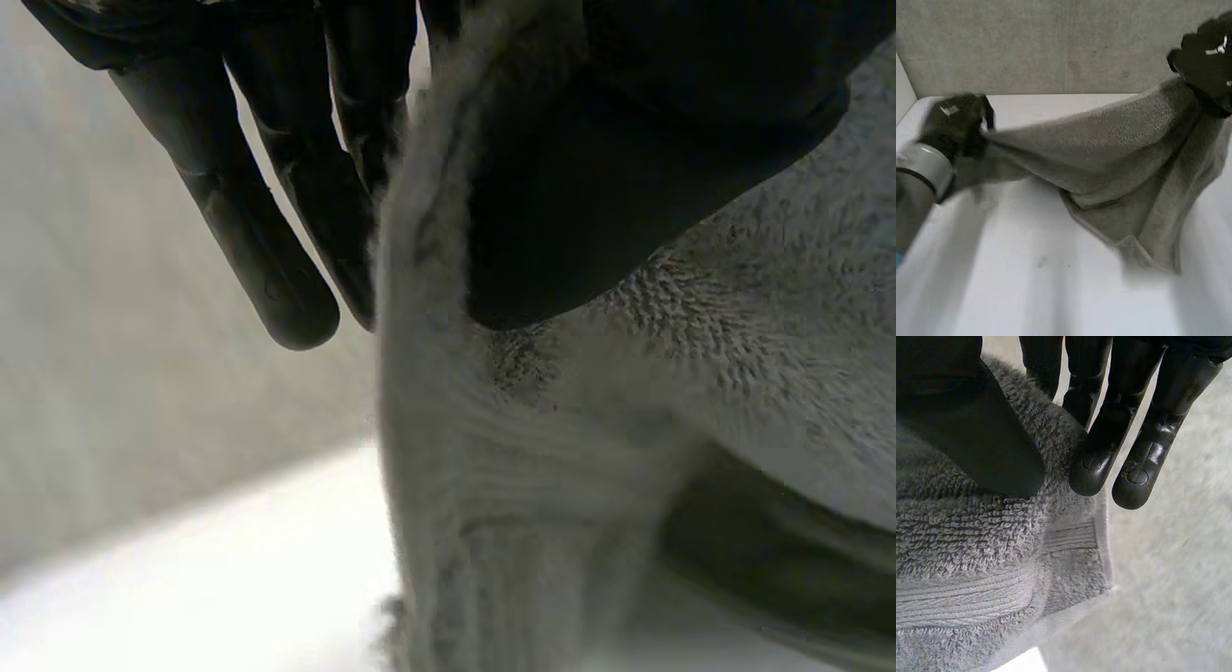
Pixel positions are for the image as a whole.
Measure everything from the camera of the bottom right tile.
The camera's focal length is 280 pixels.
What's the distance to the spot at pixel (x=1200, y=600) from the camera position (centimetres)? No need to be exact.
63 cm.
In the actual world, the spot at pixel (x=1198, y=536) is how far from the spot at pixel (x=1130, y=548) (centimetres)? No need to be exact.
15 cm.
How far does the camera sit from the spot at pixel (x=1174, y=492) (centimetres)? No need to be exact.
66 cm.
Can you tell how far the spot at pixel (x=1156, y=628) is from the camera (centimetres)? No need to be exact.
65 cm.
